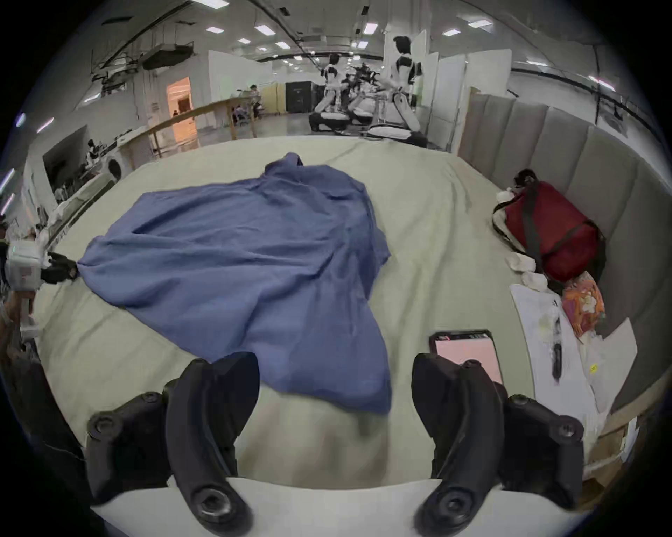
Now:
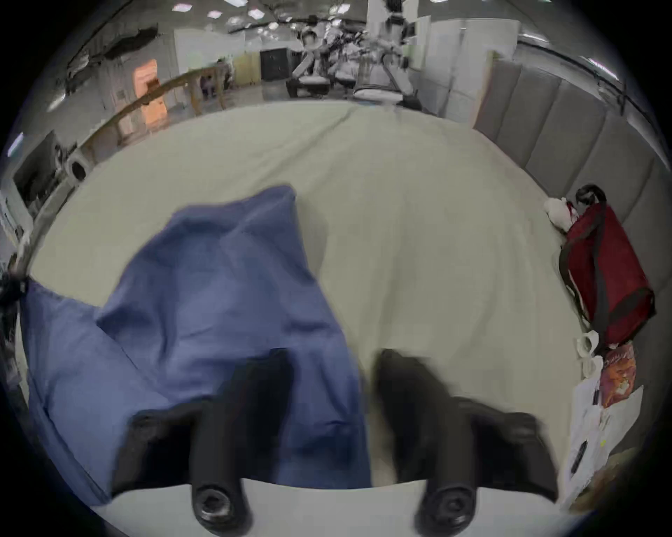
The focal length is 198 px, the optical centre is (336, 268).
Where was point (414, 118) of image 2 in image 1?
[405, 149]
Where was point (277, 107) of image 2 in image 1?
[306, 141]
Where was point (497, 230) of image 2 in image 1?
[432, 199]
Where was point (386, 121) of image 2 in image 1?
[378, 152]
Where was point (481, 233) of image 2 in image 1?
[418, 199]
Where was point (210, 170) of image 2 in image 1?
hidden
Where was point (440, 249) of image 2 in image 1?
[387, 201]
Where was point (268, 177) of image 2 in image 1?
hidden
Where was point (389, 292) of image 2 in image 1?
[358, 209]
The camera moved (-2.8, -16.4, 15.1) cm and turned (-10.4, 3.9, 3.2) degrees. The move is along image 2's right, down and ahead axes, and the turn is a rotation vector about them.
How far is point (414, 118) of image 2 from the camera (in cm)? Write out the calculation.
In image 1: (405, 149)
Lens distortion: too large to triangulate
Depth by eye ≈ 38.4 cm
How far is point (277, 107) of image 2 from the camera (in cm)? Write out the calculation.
In image 1: (306, 141)
Lens distortion: too large to triangulate
Depth by eye ≈ 39.0 cm
